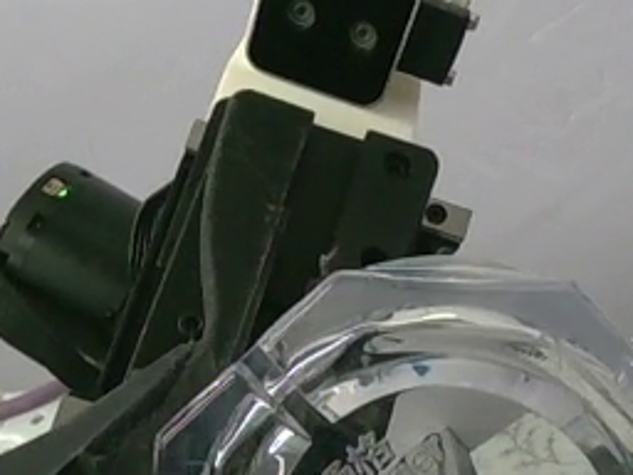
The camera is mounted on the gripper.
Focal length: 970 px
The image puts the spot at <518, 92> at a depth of 68 cm.
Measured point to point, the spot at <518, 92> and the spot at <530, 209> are 9 cm apart.
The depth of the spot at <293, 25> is 27 cm.
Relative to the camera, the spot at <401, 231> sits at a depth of 25 cm.
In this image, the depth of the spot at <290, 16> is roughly 27 cm.
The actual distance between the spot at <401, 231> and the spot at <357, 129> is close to 4 cm.
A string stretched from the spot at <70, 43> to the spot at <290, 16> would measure 43 cm.
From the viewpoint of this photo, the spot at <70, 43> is 67 cm away.
